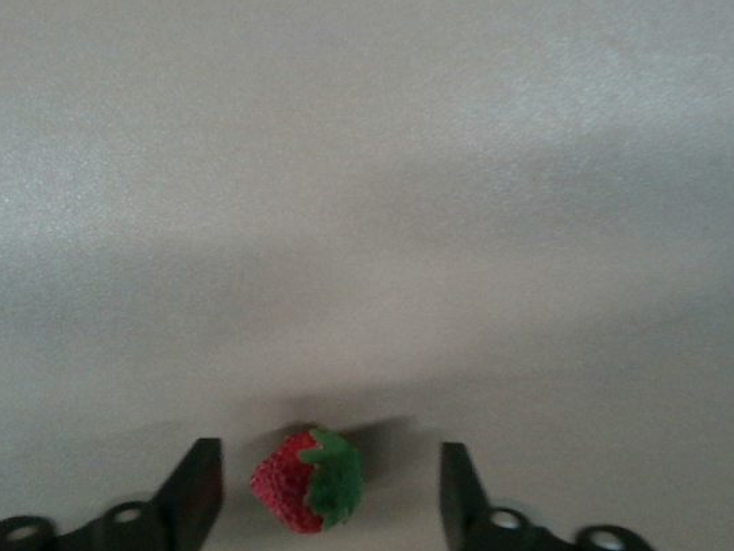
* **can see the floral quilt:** False.
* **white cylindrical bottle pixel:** No white cylindrical bottle in this image.
